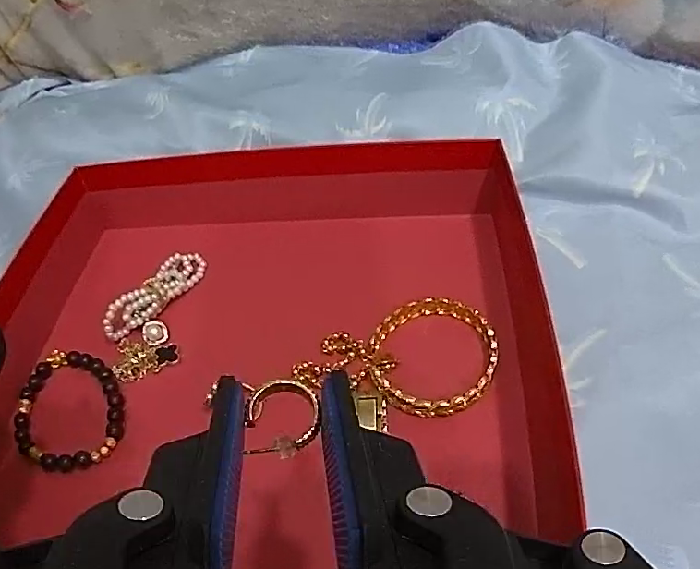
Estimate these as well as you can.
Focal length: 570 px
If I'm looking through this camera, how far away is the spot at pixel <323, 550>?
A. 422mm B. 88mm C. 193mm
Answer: C. 193mm
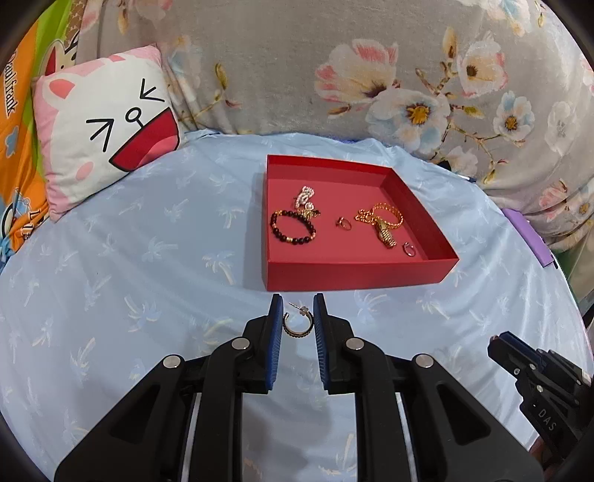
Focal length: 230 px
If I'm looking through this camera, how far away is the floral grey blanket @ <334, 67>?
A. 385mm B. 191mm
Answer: A. 385mm
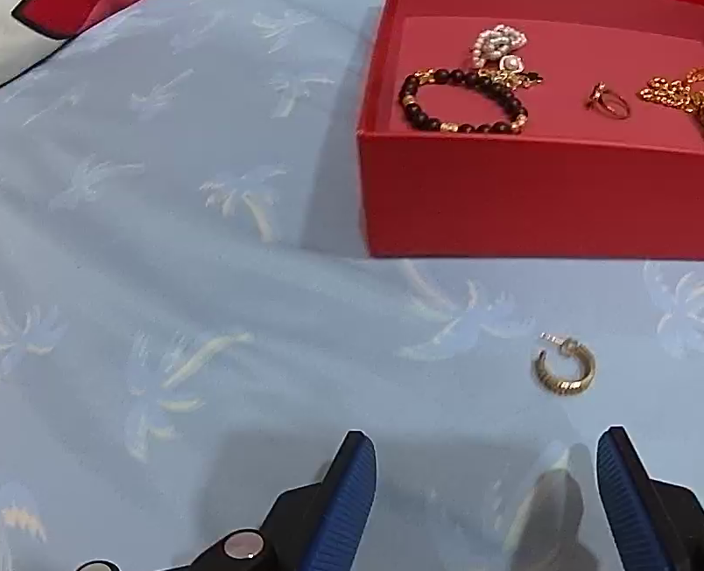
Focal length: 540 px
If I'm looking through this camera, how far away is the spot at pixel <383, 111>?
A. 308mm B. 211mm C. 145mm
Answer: B. 211mm
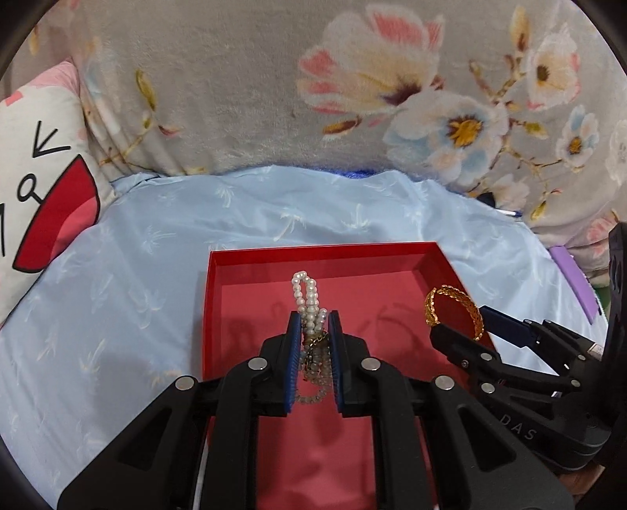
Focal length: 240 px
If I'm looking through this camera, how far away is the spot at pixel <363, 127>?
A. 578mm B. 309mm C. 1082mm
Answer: B. 309mm
